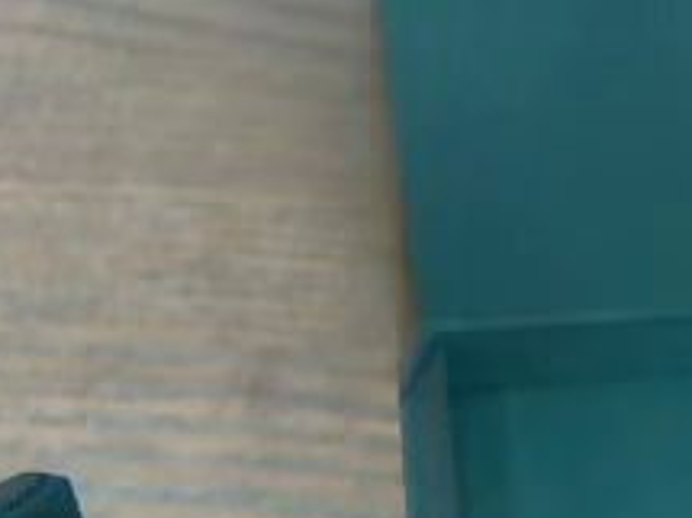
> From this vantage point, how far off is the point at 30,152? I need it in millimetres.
375
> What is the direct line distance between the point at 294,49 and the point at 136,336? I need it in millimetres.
115
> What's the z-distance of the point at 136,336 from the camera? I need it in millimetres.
358
